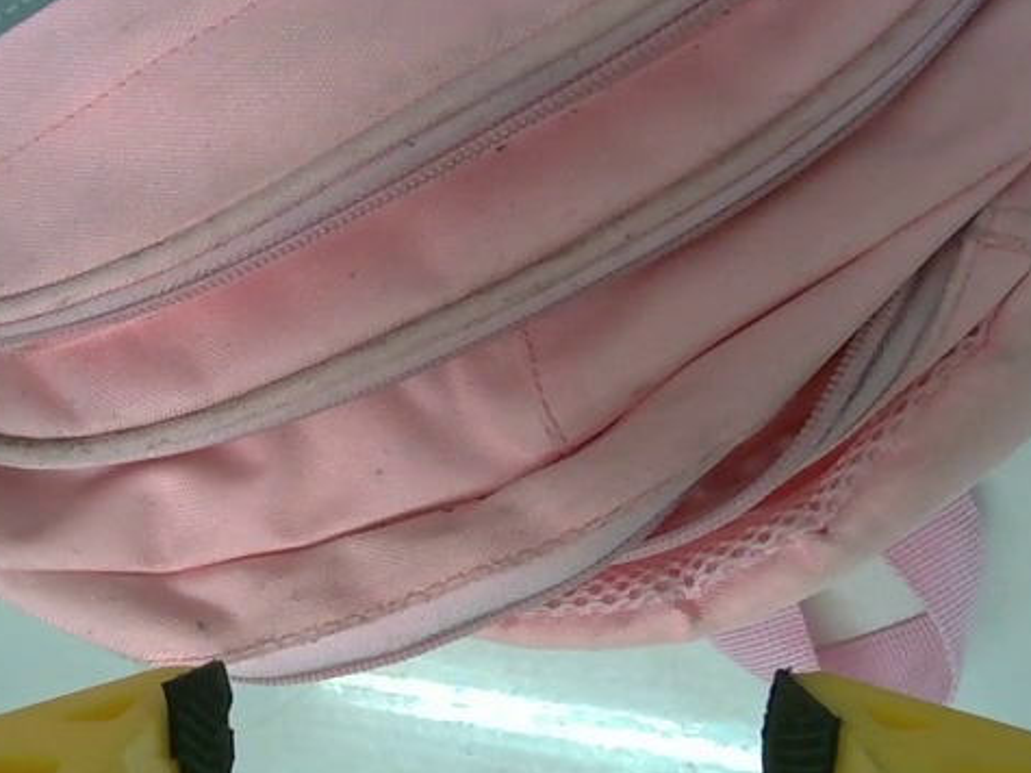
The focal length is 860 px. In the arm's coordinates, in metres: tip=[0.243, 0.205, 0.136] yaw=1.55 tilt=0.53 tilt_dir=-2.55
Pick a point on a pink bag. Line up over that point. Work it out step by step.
Pink bag: at (324, 279)
Spot straight below the gripper: (614, 572)
Gap right in the picture ≈ -0.043 m
Gap up in the picture ≈ 0.053 m
Picture right, in the arm's axes = (cos(yaw), sin(yaw)) = (cos(1.55), sin(1.55)) = (0.021, 1.000)
Picture up, in the arm's axes = (-sin(yaw), cos(yaw)) = (-1.000, 0.021)
Move = gap right · picture right + gap up · picture up = -0.043 · (0.021, 1.000) + 0.053 · (-1.000, 0.021) = (-0.054, -0.042) m
Goal = tip + move = (0.243, 0.205) + (-0.054, -0.042) = (0.189, 0.163) m
Distance to move = √((-0.054)² + (-0.042)²) = 0.068 m
Lined up to begin with (within 0.02 m)? 0.068 ≥ 0.02, so no
